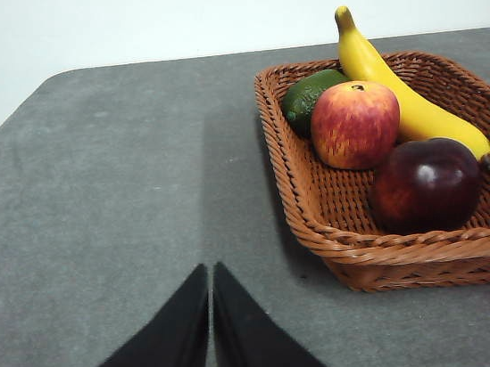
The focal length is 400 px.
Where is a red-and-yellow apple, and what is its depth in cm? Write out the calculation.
Pixel: (356, 112)
Opposite edges: (355, 81), (355, 168)
Size in the image = 168 - 81 = 87 px
Real size: about 7.1 cm
Depth = focal length * real size / size in the image = 400 * 7.1 / 87 = 32.6 cm
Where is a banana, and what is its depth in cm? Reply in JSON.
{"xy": [425, 119], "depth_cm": 33.7}
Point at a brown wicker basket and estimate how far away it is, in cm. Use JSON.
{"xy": [324, 199], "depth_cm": 31.9}
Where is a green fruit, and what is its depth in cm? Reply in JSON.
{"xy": [298, 101], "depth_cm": 37.7}
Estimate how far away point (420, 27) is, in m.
0.690
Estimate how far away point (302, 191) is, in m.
0.246
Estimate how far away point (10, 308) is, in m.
0.271
